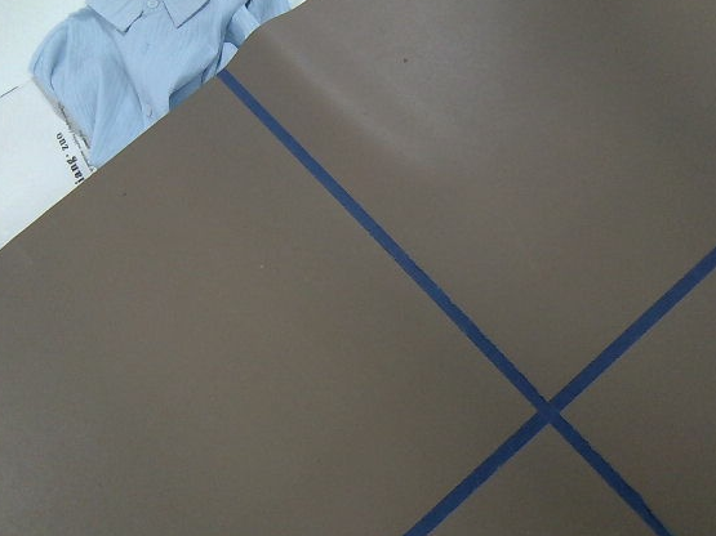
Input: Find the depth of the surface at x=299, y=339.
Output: 451 millimeters
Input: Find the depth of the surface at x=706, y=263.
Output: 412 millimeters
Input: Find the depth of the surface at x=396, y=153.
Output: 483 millimeters
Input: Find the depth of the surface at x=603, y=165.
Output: 448 millimeters
